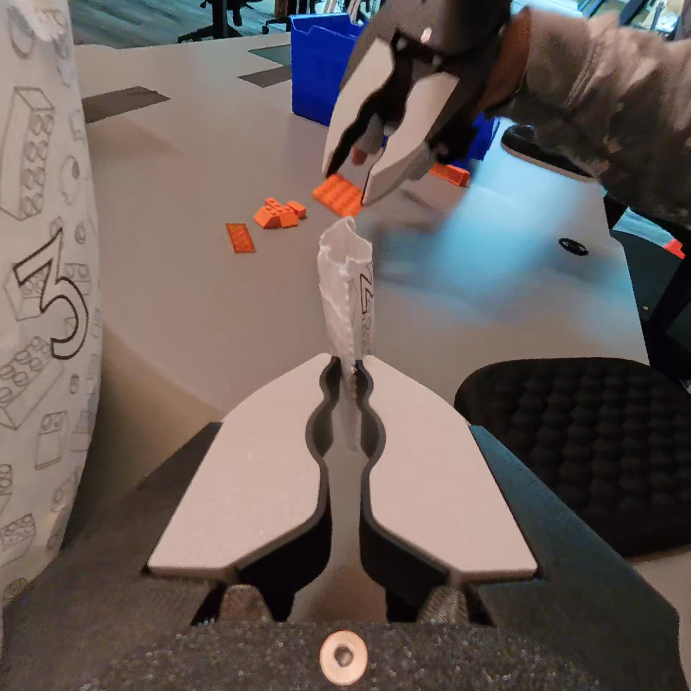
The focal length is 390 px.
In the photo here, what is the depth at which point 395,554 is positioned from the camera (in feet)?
0.211

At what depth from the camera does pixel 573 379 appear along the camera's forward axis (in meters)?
0.255

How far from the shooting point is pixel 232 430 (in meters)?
0.090

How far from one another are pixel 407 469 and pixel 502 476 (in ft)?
0.064

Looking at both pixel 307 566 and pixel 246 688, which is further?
pixel 307 566

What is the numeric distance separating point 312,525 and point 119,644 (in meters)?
0.032

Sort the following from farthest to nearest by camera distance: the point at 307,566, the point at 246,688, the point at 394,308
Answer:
the point at 394,308, the point at 307,566, the point at 246,688

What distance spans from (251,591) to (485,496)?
1.80 inches

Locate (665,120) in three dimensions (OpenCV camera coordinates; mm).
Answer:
(239, -164, 308)

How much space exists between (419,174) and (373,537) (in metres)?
0.300

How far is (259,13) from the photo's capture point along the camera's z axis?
4.537 metres

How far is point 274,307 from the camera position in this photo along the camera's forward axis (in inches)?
10.99

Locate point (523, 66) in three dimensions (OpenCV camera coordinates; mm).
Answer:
(134, -206, 317)

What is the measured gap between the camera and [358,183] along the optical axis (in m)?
0.464

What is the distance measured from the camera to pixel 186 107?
51.2 centimetres

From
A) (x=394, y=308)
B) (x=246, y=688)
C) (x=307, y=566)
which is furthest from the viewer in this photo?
(x=394, y=308)

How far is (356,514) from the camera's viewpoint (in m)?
0.181

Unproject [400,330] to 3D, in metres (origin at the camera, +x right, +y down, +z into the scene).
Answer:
(0.041, -0.009, 0.288)

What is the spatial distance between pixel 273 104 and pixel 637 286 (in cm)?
94.7

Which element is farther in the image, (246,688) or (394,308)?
(394,308)

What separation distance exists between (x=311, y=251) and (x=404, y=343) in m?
0.120

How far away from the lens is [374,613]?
15.2 centimetres
